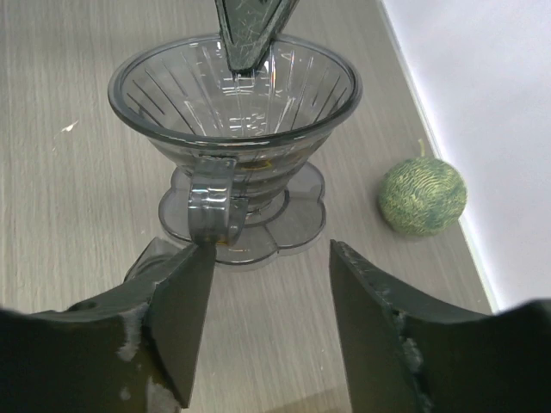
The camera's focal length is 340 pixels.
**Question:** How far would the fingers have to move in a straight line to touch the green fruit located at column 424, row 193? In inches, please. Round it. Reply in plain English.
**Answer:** The green fruit located at column 424, row 193 is located 14 in from the end effector's fingertips.

